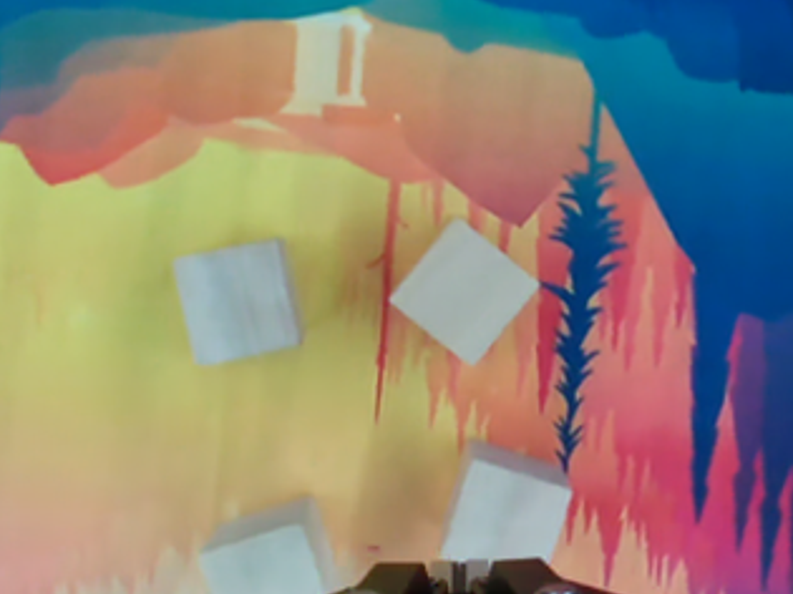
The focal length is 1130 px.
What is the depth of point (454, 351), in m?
0.314
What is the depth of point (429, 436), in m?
0.345
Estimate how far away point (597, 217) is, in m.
0.341
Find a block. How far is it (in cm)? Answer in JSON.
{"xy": [466, 290], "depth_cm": 31.4}
